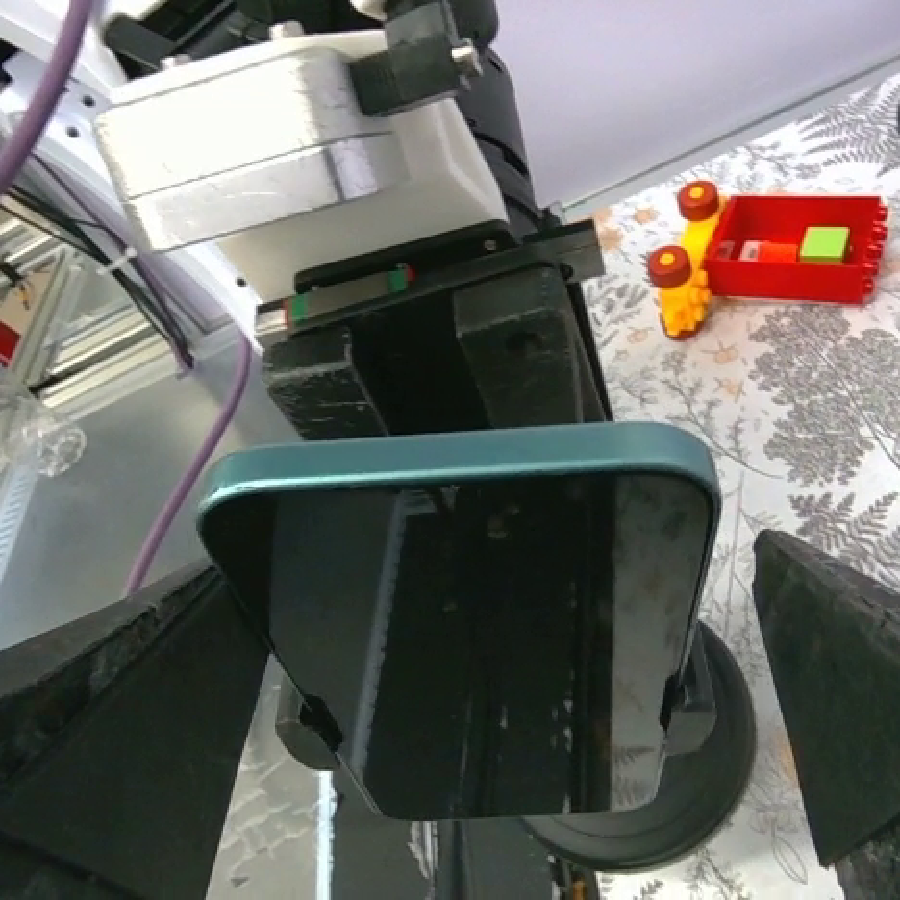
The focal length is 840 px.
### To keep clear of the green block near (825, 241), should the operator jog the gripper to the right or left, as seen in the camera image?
left

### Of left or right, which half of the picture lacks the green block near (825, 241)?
left

